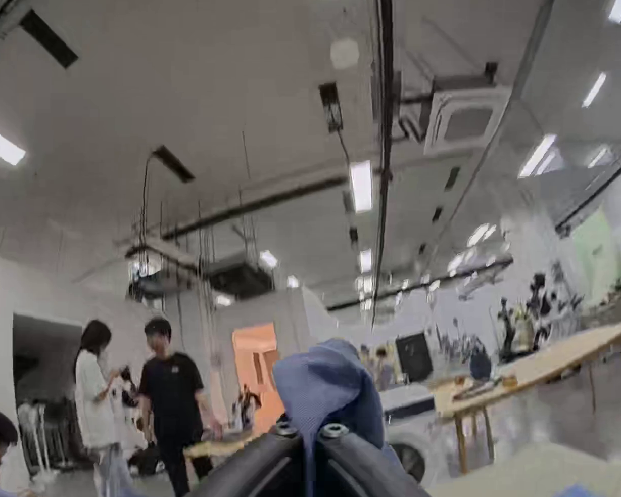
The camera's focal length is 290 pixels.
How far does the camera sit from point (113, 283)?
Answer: 7.15 m
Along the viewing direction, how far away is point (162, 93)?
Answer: 3.84 m
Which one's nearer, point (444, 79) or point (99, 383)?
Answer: point (99, 383)
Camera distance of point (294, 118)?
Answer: 5.08 m
